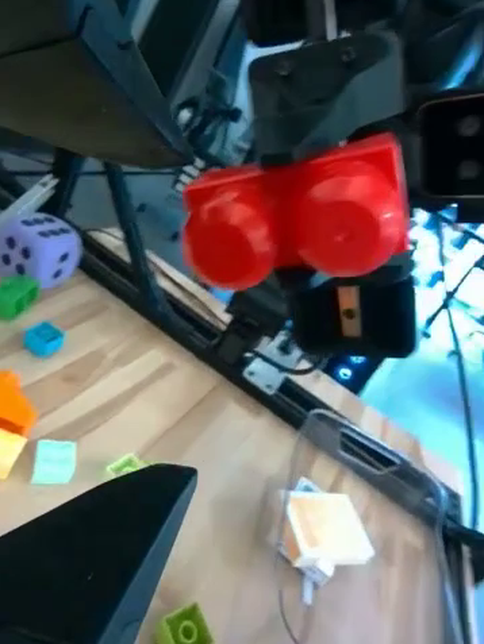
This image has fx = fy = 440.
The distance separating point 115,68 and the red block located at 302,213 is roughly 6 centimeters.
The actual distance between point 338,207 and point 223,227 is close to 3 centimeters.
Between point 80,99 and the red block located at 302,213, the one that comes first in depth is point 80,99.
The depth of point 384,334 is 21 centimeters.
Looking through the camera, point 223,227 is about 11 centimeters away.
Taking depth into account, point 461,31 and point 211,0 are 405 centimeters apart.
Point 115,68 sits 6 centimeters from the camera.
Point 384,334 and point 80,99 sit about 17 centimeters from each other.
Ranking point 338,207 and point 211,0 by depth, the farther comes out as point 211,0.
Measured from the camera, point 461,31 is 21 centimeters away.
